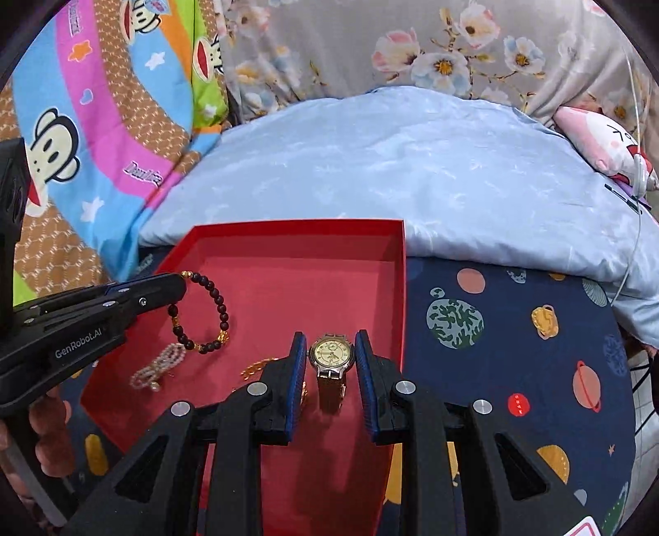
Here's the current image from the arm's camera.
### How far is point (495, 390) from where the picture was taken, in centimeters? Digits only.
14

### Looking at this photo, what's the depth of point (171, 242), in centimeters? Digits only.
32

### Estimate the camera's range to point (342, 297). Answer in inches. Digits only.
9

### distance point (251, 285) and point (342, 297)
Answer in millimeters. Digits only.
95

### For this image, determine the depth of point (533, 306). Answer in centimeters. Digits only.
19

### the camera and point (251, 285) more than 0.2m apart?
Yes

